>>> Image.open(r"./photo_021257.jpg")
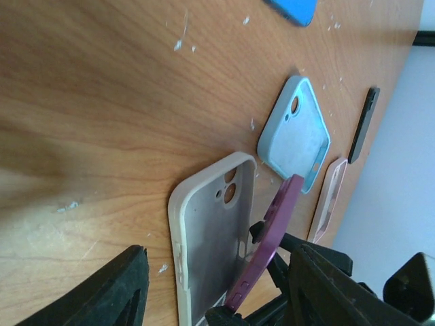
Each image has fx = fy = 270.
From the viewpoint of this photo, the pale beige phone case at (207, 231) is 18.4 cm away.
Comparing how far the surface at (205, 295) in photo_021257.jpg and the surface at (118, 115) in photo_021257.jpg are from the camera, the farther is the surface at (205, 295) in photo_021257.jpg.
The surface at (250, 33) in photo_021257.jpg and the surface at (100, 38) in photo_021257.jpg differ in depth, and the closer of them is the surface at (100, 38) in photo_021257.jpg.
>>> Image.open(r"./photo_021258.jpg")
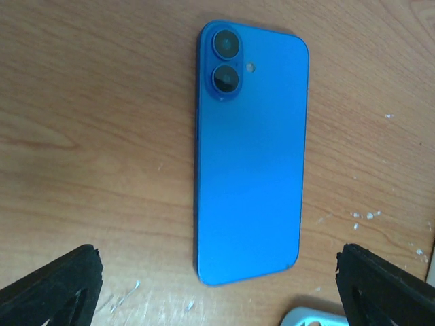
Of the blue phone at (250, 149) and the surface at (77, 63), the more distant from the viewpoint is the blue phone at (250, 149).
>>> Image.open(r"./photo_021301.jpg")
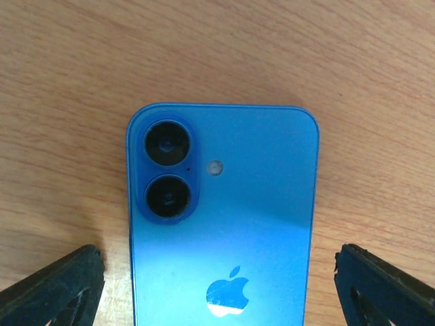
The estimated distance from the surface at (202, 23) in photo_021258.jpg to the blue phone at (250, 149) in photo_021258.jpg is 7.3 cm.
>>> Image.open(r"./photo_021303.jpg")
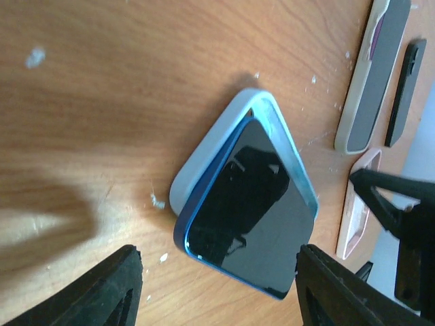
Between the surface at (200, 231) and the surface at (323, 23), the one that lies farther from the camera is the surface at (323, 23).
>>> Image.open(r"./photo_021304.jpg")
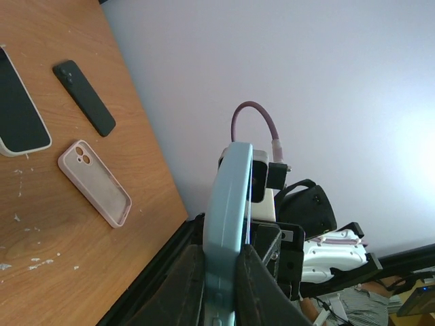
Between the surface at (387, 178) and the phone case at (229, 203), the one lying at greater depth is the surface at (387, 178).
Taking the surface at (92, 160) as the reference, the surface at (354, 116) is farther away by 22.8 cm.
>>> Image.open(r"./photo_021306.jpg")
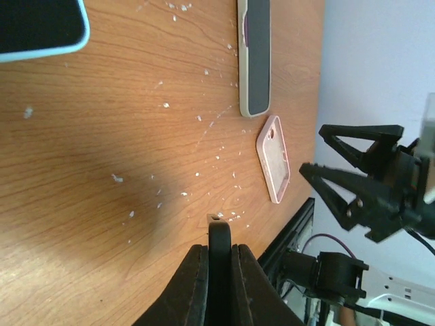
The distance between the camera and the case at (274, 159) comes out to 45.5 cm.
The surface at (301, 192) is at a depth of 65.6 cm.
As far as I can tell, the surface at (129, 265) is 20.4 cm from the camera.
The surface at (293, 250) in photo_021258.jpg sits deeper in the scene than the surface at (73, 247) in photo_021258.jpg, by 4.5 cm.
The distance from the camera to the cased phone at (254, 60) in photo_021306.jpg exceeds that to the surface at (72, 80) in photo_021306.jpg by 16.9 cm.
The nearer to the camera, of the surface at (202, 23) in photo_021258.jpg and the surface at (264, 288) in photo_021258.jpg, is the surface at (202, 23) in photo_021258.jpg.
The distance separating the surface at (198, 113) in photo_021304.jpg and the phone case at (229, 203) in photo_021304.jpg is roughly 70.4 cm.
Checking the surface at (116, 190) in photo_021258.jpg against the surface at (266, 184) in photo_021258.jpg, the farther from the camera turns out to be the surface at (266, 184) in photo_021258.jpg.
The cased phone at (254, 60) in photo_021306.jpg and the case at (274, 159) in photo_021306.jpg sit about 18.7 cm from each other.
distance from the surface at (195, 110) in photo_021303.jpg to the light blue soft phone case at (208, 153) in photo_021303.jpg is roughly 2.0 cm
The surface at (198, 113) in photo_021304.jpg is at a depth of 76.8 cm.
